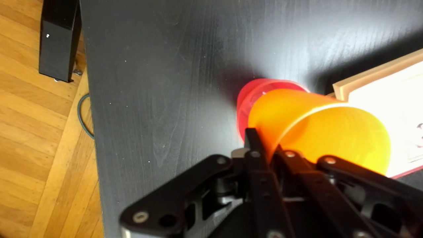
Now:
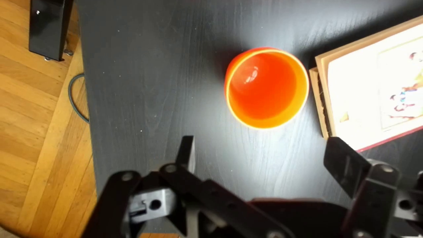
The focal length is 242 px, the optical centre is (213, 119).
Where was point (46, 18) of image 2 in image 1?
[56, 42]
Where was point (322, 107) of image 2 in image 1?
hidden
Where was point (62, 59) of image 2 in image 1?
[71, 79]
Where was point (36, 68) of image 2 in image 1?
[46, 88]
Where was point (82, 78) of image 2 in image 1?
[91, 97]
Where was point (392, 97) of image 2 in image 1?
[419, 125]
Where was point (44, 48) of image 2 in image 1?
[53, 70]
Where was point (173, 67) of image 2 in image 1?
[182, 96]
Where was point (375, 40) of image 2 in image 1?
[400, 67]
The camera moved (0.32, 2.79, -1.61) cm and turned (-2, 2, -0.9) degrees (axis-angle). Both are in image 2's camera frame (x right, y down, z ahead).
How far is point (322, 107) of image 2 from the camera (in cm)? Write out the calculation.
In image 1: hidden, so can't triangulate
Depth by eye ≈ 31.8 cm
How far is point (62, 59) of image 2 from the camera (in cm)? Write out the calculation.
In image 1: (71, 79)
Lens distortion: small
Without the rotation = (71, 79) rotated by (2, -2, 0.9) degrees = (59, 67)
Parallax in y = 67 - 59 = 8 px, too small to triangulate
Depth by eye ≈ 63.4 cm
